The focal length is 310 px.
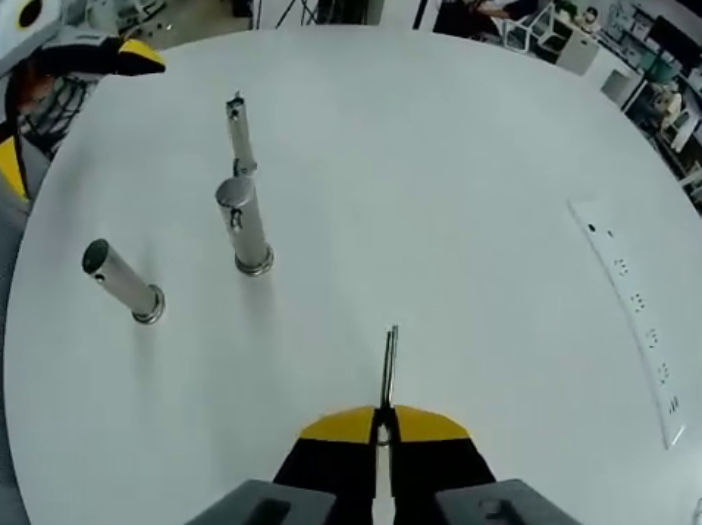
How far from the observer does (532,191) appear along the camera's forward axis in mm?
273

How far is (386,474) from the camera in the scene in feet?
0.473

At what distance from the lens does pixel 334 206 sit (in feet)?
0.758

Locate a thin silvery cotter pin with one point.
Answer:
(386, 360)

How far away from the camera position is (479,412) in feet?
0.547

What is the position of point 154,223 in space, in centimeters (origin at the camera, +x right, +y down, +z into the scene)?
(-15.4, -3.1, 20.7)

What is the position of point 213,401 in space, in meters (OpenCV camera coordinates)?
(-0.081, 0.080, 0.155)

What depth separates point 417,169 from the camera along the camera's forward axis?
0.262m

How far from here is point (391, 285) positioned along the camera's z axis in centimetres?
20.4

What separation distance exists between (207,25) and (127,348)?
3302 millimetres

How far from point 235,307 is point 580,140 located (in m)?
0.516

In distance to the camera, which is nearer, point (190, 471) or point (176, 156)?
point (190, 471)

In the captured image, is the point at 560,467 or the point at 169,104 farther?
the point at 169,104

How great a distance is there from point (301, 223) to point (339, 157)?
77mm

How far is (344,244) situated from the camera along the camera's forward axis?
0.708 ft

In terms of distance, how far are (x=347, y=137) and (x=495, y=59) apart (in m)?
0.444

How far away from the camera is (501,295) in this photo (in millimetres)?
209

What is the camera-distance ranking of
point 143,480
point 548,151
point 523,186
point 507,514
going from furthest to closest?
point 548,151 → point 523,186 → point 143,480 → point 507,514
